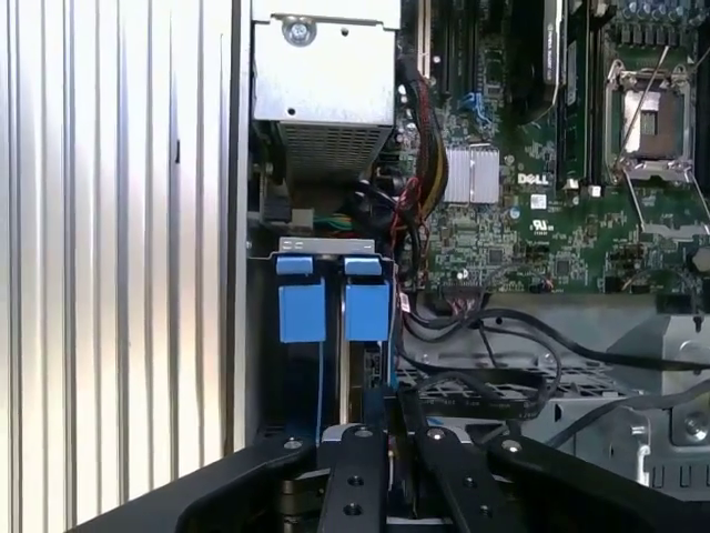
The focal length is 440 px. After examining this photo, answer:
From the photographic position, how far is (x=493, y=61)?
1.141 feet

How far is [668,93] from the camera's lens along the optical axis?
0.362 meters

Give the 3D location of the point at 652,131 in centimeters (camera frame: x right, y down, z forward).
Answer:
(24.8, -11.7, 36.1)

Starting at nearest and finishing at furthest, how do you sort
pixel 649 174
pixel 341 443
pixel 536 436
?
1. pixel 341 443
2. pixel 536 436
3. pixel 649 174

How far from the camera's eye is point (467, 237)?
13.73 inches

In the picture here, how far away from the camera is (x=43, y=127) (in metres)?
0.332

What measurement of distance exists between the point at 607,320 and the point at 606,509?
1.136 feet

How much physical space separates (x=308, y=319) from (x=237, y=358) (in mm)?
36

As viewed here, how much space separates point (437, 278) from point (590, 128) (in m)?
0.173

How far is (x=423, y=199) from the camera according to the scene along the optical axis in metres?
0.285

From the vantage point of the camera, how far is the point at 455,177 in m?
0.339

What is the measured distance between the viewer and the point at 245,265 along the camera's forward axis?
0.188 m

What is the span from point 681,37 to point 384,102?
0.330m

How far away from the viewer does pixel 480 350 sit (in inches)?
14.24

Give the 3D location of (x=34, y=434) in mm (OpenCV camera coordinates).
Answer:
(-245, 124, 333)

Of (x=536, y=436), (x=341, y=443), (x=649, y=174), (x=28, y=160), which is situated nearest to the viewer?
(x=341, y=443)

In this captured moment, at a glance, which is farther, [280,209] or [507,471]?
[280,209]

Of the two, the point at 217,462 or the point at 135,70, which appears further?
the point at 135,70

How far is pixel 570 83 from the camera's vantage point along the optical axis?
33.8cm

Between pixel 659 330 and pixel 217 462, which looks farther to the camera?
pixel 659 330

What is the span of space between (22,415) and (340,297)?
0.954ft

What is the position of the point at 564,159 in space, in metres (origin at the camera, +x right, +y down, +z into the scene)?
(0.166, -0.090, 0.346)

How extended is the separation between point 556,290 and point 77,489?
16.21 inches
